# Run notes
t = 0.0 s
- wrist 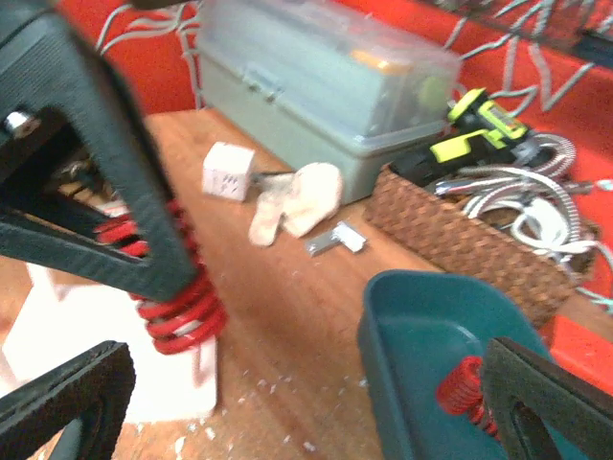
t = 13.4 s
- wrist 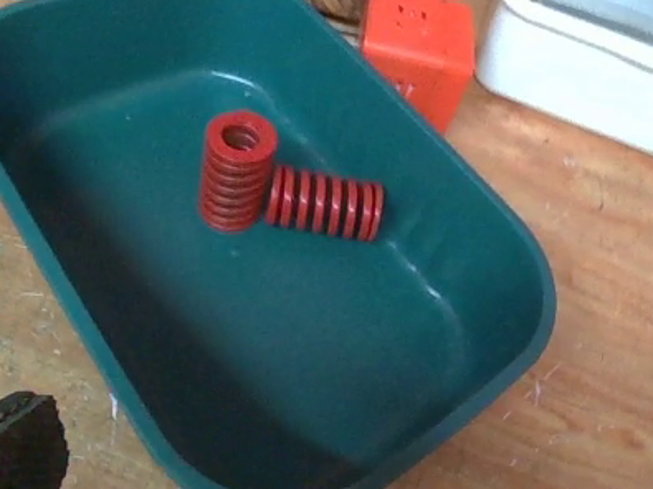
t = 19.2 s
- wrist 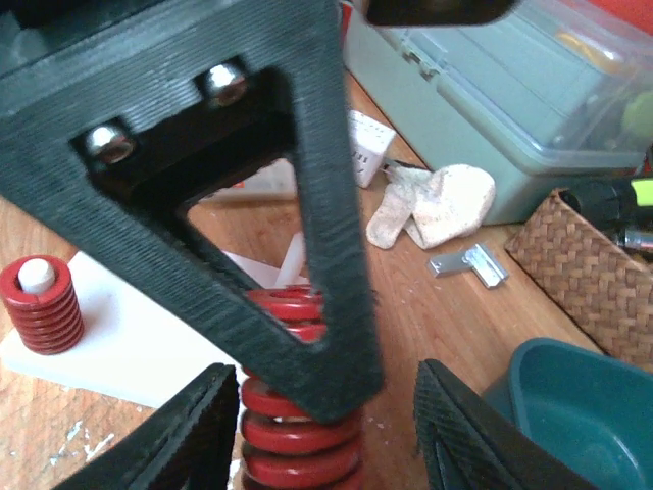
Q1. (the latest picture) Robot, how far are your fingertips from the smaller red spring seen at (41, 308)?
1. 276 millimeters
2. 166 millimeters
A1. 2.

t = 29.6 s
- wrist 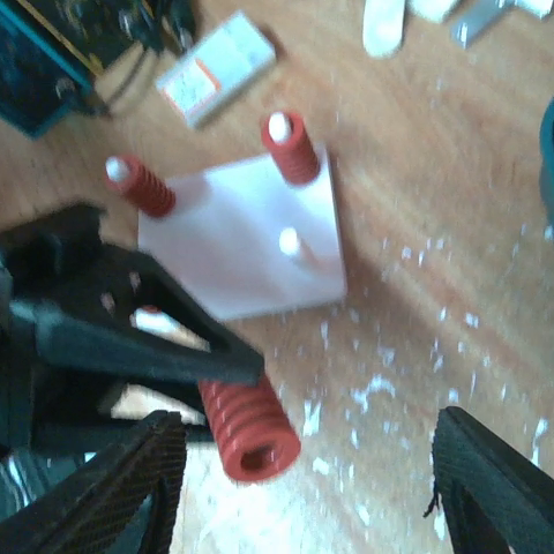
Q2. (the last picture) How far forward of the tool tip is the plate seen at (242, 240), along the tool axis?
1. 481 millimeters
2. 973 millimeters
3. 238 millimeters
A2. 3.

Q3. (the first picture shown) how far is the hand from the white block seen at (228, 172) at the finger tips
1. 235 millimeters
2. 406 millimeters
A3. 2.

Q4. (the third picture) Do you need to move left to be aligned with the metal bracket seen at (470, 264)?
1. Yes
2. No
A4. 2.

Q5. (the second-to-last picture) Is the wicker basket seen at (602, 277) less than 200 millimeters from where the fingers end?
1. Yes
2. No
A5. 2.

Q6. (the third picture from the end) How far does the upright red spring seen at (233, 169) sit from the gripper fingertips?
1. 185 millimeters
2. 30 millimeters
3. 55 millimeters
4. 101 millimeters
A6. 1.

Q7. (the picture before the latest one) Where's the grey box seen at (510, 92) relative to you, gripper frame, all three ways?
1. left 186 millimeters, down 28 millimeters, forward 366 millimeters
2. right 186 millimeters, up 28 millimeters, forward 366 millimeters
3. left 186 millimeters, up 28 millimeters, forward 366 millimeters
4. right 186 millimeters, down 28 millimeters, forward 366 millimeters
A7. 2.

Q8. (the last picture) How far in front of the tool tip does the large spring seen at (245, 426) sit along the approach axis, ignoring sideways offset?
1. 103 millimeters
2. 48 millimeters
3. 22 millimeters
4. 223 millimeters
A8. 2.

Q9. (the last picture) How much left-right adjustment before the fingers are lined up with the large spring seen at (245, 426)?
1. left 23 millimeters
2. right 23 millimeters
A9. 1.

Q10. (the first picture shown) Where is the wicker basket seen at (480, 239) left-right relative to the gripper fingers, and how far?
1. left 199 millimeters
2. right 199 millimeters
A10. 2.

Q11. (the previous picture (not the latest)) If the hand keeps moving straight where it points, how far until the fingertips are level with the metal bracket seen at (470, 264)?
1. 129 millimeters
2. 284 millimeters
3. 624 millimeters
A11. 2.

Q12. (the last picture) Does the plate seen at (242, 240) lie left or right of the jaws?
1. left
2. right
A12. 1.

